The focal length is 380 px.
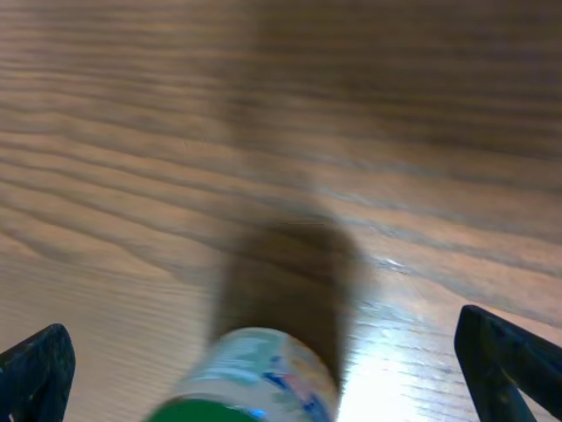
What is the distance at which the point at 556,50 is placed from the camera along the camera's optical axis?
0.138 meters

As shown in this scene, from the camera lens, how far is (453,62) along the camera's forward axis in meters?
0.146

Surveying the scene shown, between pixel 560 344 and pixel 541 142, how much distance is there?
75 millimetres

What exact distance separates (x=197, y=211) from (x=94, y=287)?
77mm

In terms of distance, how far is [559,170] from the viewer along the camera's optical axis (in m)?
0.142

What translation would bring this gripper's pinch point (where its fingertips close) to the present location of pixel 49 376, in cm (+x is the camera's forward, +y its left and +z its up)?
(-1.6, 4.3, -0.1)

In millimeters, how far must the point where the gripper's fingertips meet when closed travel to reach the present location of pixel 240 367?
46

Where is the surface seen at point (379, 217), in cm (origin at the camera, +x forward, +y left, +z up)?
(15.9, -4.0, -0.3)

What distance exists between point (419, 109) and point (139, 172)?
0.425ft

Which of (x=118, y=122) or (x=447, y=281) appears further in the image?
(x=118, y=122)

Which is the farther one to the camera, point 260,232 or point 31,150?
point 31,150

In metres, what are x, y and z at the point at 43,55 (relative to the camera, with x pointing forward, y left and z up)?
(0.190, 0.125, 0.082)

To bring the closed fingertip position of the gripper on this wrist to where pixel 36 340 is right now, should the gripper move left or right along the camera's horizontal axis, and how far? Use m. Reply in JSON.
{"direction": "left", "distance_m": 0.045}

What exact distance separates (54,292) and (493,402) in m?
0.212

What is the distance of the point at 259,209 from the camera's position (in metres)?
0.171

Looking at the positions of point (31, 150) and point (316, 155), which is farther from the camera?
point (31, 150)

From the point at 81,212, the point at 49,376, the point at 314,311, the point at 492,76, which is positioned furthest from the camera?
the point at 81,212

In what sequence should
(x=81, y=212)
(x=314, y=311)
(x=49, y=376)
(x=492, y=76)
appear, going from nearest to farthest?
(x=49, y=376) → (x=492, y=76) → (x=314, y=311) → (x=81, y=212)

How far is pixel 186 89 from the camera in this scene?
173 millimetres

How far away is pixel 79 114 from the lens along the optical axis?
18.8cm

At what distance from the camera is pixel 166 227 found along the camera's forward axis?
18.4 centimetres

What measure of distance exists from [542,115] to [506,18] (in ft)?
0.122

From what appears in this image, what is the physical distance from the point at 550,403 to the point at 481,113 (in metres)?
0.108

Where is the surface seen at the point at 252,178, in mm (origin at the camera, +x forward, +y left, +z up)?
(170, 13, 14)

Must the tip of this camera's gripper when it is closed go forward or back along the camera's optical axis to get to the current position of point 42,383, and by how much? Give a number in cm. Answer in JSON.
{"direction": "back", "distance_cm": 1.9}

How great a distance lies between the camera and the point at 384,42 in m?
0.150

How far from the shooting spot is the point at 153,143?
18.0 cm
